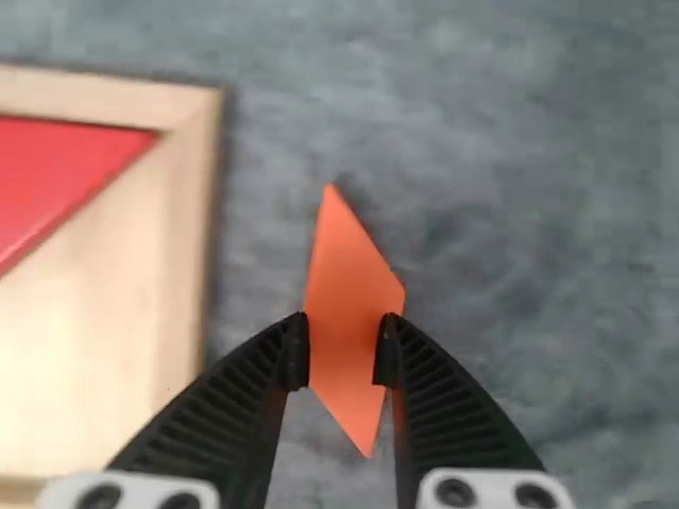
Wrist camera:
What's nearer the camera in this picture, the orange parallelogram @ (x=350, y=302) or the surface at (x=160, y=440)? the surface at (x=160, y=440)
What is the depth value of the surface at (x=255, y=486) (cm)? 8.5 centimetres
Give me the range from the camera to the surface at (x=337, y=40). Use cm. 12.1 centimetres
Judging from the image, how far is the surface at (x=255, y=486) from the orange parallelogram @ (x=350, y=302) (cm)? 5.0 centimetres
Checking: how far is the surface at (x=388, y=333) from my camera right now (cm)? 11.5 centimetres
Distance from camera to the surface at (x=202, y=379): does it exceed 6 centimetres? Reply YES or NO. YES
